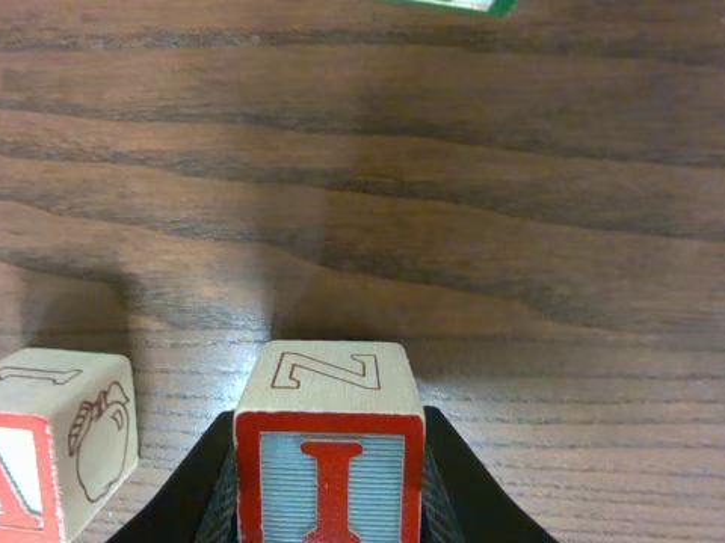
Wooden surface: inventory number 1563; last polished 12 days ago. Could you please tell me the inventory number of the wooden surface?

Inventory number 1563

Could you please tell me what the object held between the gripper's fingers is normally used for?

It is a toy letter block, normally used by children for stacking and for learning letters.

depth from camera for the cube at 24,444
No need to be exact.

9 cm

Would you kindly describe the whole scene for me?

A dark gripper at the bottom of the view is around a toy block with a red-framed letter I on one face and an outlined letter on another. A second block with a red-framed face and an outlined picture on its side sits at the lower left, and part of a green-edged object shows at the top. Everything is on a brown surface with a dark wood grain.

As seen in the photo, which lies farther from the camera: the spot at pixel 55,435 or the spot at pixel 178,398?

the spot at pixel 178,398

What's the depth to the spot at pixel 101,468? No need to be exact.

10 cm

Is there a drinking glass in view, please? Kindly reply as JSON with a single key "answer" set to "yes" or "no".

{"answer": "no"}

